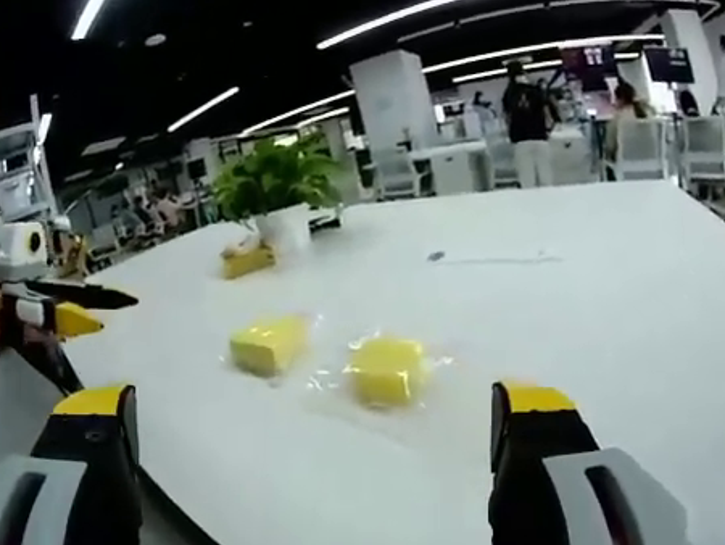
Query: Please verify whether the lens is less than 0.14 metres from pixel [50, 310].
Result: no
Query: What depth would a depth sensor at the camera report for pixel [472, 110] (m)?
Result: 5.19
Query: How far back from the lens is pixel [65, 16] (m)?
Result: 1.31
